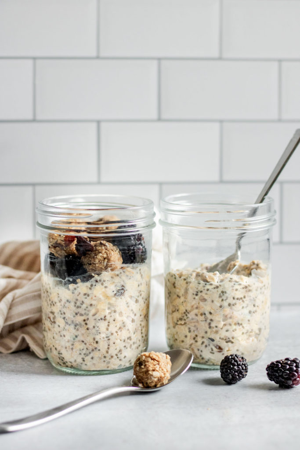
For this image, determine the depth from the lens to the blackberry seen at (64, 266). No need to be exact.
approx. 56 cm
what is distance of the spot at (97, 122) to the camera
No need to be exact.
approx. 71 cm
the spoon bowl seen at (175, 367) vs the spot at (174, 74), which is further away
the spot at (174, 74)
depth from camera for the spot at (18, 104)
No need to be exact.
approx. 70 cm
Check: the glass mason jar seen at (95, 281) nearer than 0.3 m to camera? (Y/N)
N
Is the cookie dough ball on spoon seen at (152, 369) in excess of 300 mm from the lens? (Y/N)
Y
